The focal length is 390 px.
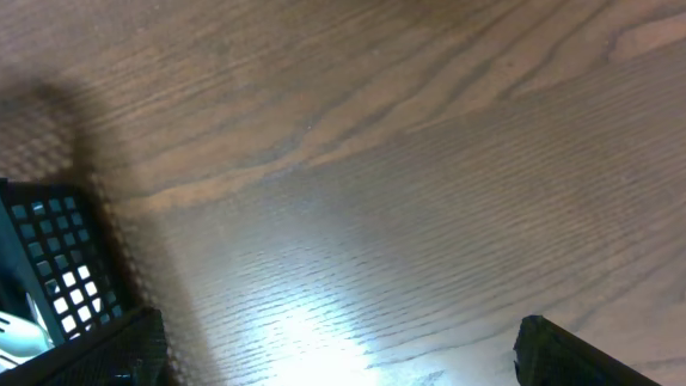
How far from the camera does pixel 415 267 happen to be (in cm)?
28.7

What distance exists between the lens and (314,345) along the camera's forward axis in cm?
29.9

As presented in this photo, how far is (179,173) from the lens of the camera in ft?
0.944

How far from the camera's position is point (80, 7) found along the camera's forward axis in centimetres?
27.7

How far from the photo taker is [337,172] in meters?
0.282

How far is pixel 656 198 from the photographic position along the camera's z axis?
0.273 metres

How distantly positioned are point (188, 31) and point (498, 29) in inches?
8.52

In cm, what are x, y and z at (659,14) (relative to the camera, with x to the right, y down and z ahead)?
(20.9, -11.8, 25.9)

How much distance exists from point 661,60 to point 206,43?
0.312m

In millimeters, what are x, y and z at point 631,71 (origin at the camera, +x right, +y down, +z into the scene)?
(195, -82, 264)

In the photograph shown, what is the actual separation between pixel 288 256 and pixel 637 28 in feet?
0.940

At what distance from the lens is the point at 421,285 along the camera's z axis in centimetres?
28.9

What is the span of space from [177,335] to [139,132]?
16.1 cm

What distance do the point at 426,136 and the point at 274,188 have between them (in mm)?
115

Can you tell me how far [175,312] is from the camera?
11.86 inches

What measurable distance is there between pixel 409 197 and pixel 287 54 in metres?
0.134

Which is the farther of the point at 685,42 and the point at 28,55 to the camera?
the point at 28,55

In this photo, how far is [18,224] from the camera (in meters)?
0.212

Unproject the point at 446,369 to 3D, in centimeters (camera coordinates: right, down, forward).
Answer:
(8.0, 13.6, 29.6)
